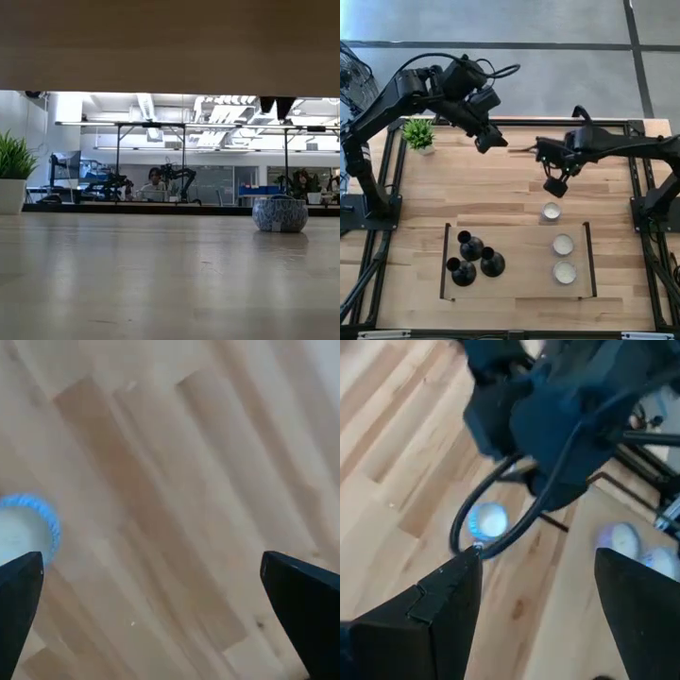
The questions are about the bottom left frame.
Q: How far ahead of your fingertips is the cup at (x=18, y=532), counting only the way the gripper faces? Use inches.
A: 4.6 inches.
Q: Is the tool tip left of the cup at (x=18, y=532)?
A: No.
